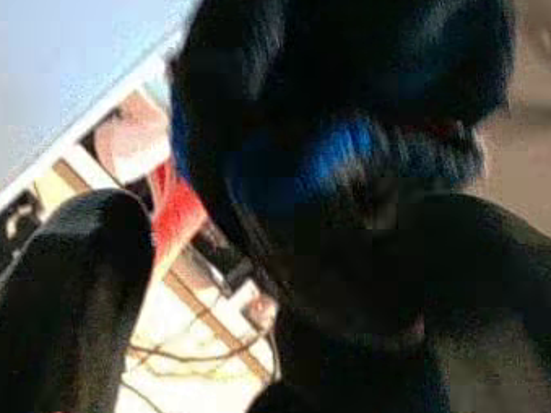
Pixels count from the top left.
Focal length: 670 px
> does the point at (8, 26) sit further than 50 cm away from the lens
nope
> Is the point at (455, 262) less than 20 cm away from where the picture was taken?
yep
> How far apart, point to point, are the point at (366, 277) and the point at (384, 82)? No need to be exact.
approximately 3 cm
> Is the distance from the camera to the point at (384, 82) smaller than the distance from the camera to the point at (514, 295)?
nope
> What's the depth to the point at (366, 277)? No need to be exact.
approximately 9 cm
